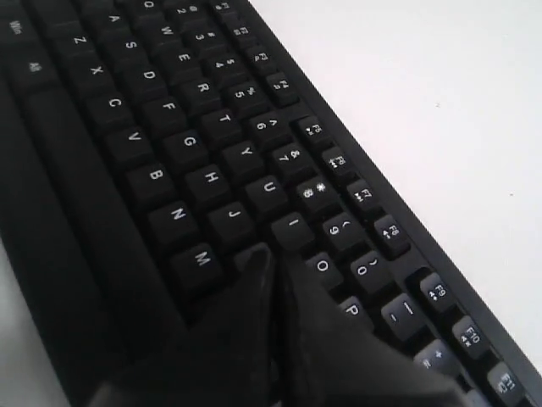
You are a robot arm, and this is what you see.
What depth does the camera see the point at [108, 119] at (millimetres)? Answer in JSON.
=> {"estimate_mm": 166}
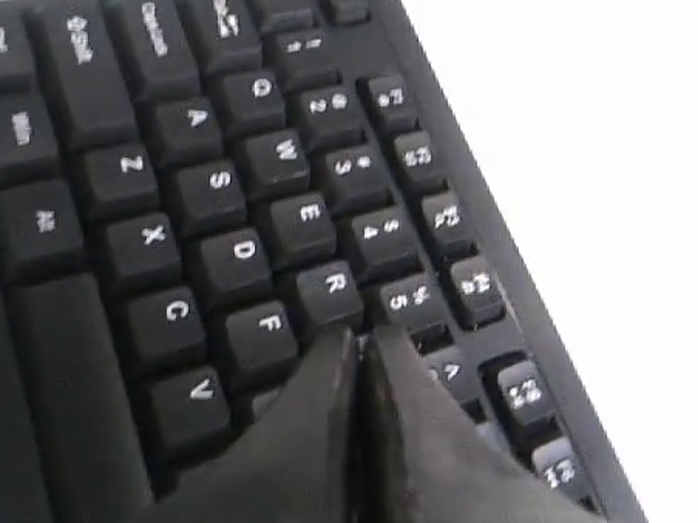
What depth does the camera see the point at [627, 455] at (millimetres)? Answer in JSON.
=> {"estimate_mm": 219}
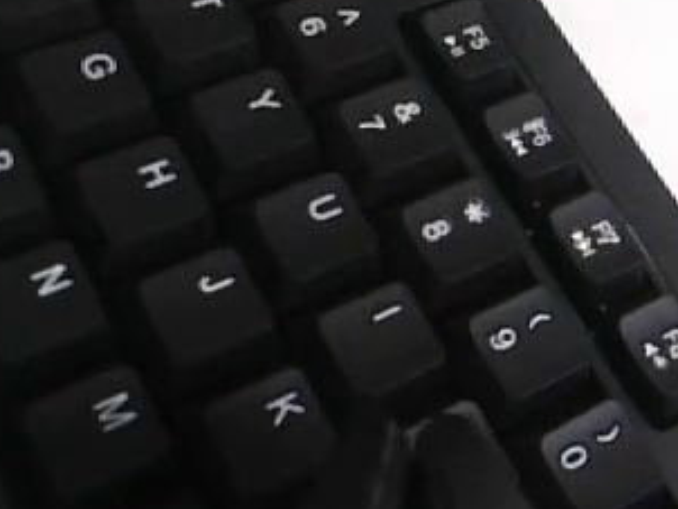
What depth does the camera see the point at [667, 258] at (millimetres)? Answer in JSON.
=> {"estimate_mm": 167}
